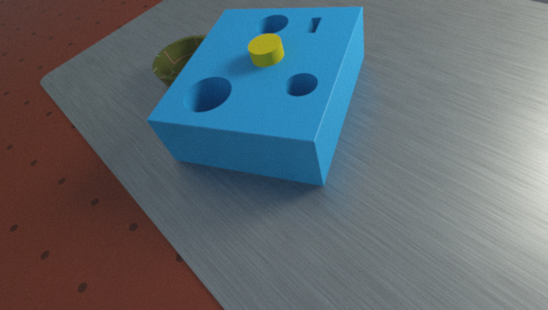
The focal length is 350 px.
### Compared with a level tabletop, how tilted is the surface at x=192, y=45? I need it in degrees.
77

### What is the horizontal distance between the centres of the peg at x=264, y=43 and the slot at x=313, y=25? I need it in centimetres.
4.4

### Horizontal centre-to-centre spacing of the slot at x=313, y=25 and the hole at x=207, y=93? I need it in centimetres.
9.6

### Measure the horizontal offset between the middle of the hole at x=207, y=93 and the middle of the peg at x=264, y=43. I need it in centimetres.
5.1

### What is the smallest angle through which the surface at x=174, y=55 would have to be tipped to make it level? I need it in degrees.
76

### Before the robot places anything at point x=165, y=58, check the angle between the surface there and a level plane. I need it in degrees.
77

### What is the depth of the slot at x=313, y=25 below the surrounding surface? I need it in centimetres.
0.9

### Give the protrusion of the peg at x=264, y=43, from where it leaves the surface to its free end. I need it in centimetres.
1.1

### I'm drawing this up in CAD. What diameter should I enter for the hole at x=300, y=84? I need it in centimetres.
2.2

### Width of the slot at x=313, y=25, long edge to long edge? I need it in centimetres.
0.8

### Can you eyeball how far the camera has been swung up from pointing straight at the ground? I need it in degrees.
40

